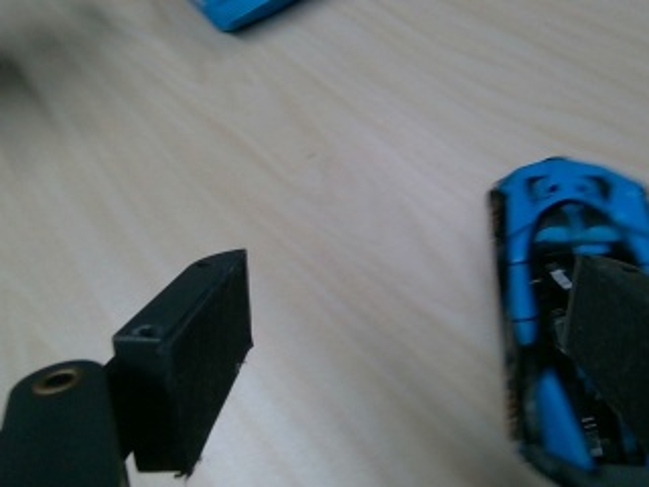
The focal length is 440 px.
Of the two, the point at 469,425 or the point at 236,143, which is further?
the point at 236,143

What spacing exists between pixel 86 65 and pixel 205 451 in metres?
0.30

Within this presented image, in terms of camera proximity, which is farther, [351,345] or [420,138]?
[420,138]

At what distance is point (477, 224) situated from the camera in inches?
8.46

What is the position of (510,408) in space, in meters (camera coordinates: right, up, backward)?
(0.074, -0.066, -0.169)

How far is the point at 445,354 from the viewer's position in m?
0.19

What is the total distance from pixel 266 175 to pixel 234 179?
2.0cm

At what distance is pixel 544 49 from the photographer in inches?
10.31

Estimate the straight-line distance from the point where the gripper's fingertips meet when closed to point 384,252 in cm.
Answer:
10.9

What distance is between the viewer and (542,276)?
0.17 meters

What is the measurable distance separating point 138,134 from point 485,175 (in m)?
0.22

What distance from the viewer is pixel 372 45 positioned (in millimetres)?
296

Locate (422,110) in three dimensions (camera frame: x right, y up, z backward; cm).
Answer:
(5.9, 7.9, -25.9)

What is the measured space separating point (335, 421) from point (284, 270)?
0.254 ft

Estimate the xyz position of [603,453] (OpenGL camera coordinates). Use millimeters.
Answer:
(90, -68, -134)

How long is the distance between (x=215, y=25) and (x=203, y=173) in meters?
0.14

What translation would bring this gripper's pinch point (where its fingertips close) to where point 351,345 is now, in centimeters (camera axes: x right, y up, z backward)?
(-0.6, -4.0, -8.9)

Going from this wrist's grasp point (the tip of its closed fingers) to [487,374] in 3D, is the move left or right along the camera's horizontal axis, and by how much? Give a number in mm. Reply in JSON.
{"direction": "right", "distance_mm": 50}

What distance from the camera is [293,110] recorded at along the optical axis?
0.28 meters

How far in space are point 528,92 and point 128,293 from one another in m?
0.25

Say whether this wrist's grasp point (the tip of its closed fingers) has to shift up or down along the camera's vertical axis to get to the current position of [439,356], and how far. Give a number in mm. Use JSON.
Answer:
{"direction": "down", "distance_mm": 43}

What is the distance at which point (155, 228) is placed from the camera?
260 millimetres

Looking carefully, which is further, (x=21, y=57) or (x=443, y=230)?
(x=21, y=57)

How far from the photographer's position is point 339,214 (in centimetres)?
23.6

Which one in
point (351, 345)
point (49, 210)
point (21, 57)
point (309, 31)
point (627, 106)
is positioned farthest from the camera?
point (21, 57)

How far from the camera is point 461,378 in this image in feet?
0.60

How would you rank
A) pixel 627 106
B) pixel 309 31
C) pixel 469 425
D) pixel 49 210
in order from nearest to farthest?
pixel 469 425 < pixel 627 106 < pixel 49 210 < pixel 309 31
